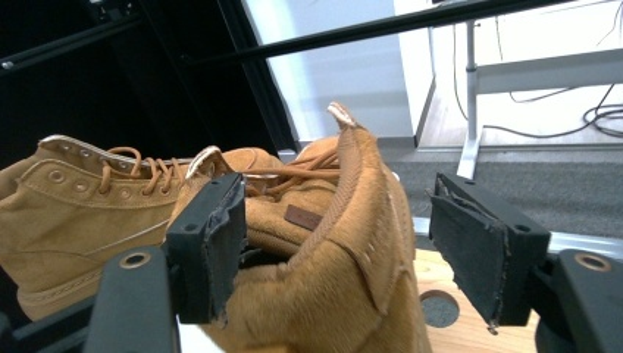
Distance of the surface at x=435, y=94 from the lens?
210cm.

The surface at x=509, y=196 is how far from the camera?
129cm.

What's the distance to the surface at x=554, y=71 from the camera position?
132cm.

between the surface at x=202, y=116 and the surface at x=429, y=61 which is further from camera
The surface at x=429, y=61.

Relative to the surface at x=177, y=80, how far back does the surface at x=478, y=141 sit?
22cm.

how far apart the surface at x=435, y=94 and the surface at x=478, y=141
64cm.

What distance separates the surface at x=177, y=80 from the surface at x=554, y=71?
159cm.

